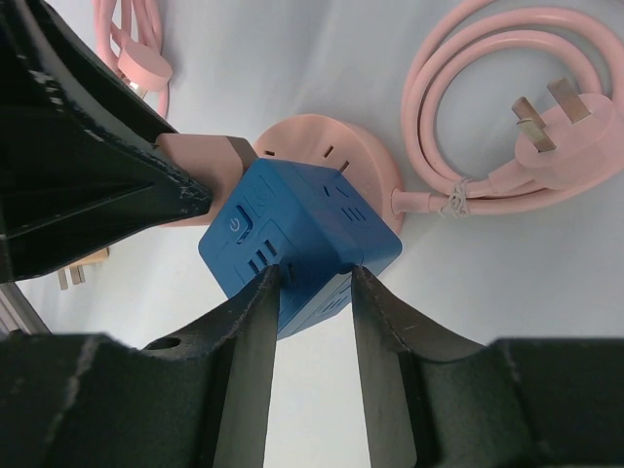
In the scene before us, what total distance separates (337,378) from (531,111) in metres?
0.19

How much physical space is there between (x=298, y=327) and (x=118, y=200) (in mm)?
89

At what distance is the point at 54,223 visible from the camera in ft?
0.43

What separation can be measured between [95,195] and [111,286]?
0.29 m

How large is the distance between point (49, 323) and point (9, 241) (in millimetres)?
441

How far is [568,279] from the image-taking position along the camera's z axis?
0.586 feet

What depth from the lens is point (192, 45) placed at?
11.52 inches

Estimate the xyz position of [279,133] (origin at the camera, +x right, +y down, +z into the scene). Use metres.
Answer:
(-0.022, -0.061, 0.224)

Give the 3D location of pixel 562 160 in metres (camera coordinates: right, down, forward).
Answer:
(0.102, -0.031, 0.157)

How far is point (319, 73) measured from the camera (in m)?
0.24

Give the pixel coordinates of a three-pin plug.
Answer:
[561,146]

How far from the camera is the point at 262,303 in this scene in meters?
0.11

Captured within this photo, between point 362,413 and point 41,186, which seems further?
point 362,413

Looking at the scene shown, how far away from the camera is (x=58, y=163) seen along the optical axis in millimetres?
115

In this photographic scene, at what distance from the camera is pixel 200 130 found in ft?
0.97

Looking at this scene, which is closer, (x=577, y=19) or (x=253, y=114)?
(x=577, y=19)

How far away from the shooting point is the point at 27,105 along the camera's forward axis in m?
0.10

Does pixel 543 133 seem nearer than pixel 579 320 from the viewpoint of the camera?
Yes
